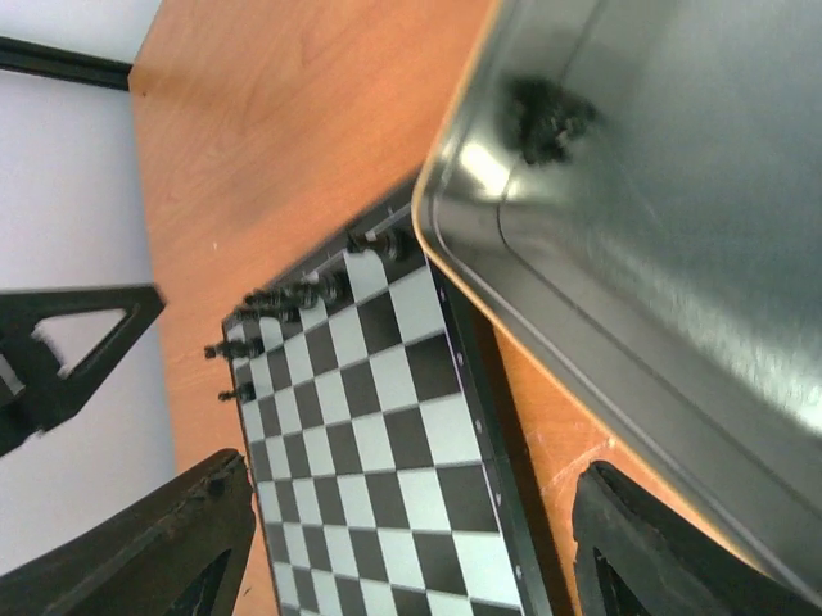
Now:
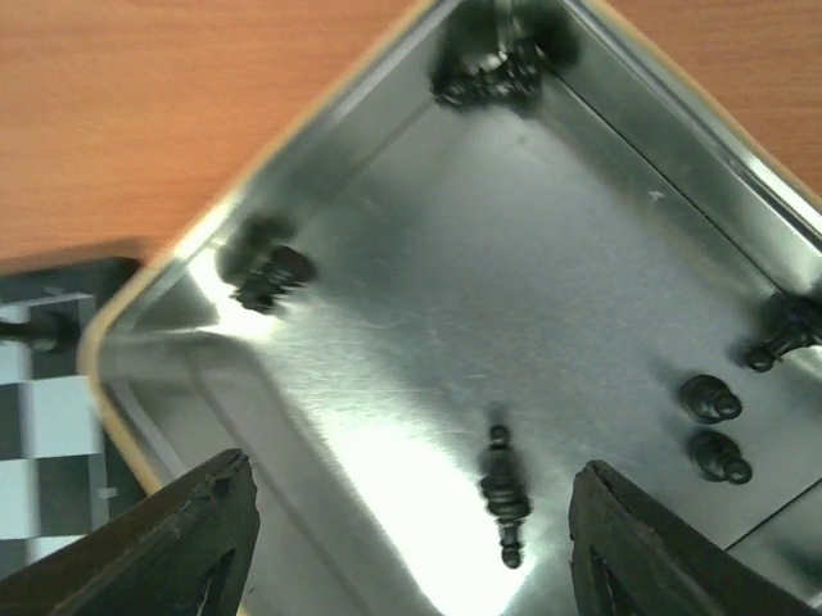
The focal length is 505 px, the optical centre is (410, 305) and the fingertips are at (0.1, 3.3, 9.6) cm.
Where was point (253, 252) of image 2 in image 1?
[524, 106]
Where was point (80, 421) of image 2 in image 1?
[428, 308]
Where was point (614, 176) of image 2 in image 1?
out of view
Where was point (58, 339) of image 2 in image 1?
[401, 247]
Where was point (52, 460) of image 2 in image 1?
[414, 345]
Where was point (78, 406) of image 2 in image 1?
[425, 296]
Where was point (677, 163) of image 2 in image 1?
out of view
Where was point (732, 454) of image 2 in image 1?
out of view
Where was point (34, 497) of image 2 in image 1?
[410, 373]
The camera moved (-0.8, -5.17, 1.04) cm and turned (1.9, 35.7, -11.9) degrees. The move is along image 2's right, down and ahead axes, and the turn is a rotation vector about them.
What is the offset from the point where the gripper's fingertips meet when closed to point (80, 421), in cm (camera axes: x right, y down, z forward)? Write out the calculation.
Same point in image 1: (428, 308)
Lens distortion: small
Corrected for the turn = (428, 308) rotated by (-1.9, -35.7, 11.9) degrees = (73, 294)
Disparity in y = 294 - 421 = -127 px
Pixels from centre = 294 - 305 = -11 px
Depth = (focal length * move down - pixels from centre * move ahead) / disparity = (505 * (-5.17) - (-11) * 1.04) / (-127) = (-2610.85 - (-11.44)) / (-127) = -2599.41 / (-127) = 20.5 cm
Right of the camera: about -13.6 cm
Down from the camera: about 4.8 cm
From the fingertips = (right, down, depth) - fingertips = (-13.6, 4.8, 20.5) - (0.1, 3.3, 9.6) = (-13.7, 1.5, 10.9) cm
If I closed now, would that point be between the fingertips? no
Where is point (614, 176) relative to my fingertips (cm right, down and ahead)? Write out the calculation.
Same point in image 1: out of view, so can't triangulate
Depth by eye: about 17.5 cm
Right of the camera = (x - centre x) * depth / focal length = (614 - 410) * 17.5 / 505 = 7.1 cm
Down from the camera = (y - centre y) * depth / focal length = (176 - 305) * 17.5 / 505 = -4.5 cm
From the fingertips = (right, down, depth) - fingertips = (7.1, -4.5, 17.5) - (0.1, 3.3, 9.6) = (7.0, -7.8, 7.9) cm
If I closed now, would that point be between the fingertips? no
